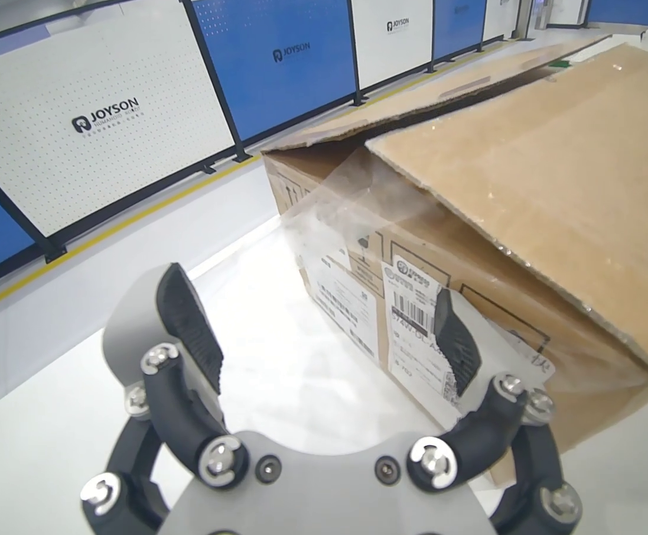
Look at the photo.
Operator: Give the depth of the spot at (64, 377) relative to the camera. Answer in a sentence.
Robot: Measured from the camera, the spot at (64, 377) is 29 centimetres away.
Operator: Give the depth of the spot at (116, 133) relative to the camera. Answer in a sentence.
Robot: Measured from the camera, the spot at (116, 133) is 181 centimetres away.
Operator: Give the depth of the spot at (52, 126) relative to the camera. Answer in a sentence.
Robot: Measured from the camera, the spot at (52, 126) is 158 centimetres away.
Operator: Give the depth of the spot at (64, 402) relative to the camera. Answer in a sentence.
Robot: Measured from the camera, the spot at (64, 402) is 27 centimetres away.
